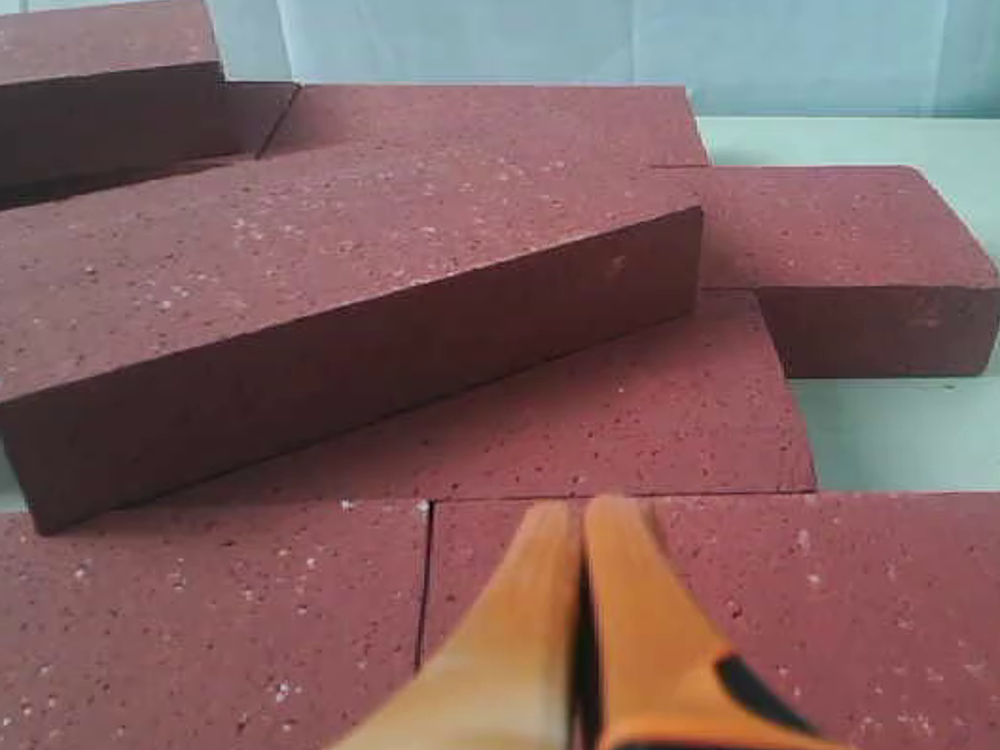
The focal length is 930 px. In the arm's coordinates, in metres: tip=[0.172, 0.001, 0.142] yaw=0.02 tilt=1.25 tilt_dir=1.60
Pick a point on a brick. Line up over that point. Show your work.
Brick: at (201, 324)
Going straight down, the gripper lands: below the image
Error right in the image ≈ -0.115 m
Error up in the image ≈ 0.144 m
Image right, in the arm's axes = (cos(yaw), sin(yaw)) = (cos(0.02), sin(0.02)) = (1.000, 0.020)
Image up, in the arm's axes = (-sin(yaw), cos(yaw)) = (-0.020, 1.000)
Move = error right * image right + error up * image up = -0.115 * (1.000, 0.020) + 0.144 * (-0.020, 1.000) = (-0.118, 0.142) m
New position = tip + move = (0.172, 0.001) + (-0.118, 0.142) = (0.054, 0.143) m
Length of the move = sqrt((-0.118)^2 + 0.142^2) = 0.185 m
Lined up before moving (within 0.02 m)? 0.185 >= 0.02, so no
